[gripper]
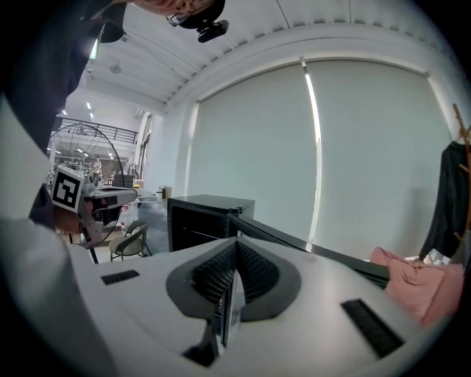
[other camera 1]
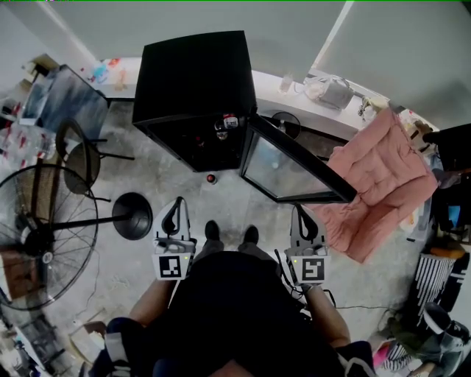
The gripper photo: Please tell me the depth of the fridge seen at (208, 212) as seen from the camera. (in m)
0.45 meters
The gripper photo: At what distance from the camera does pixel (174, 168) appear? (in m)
1.73 meters
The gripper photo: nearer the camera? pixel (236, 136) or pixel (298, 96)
pixel (298, 96)
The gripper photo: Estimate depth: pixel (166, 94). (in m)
1.97 meters
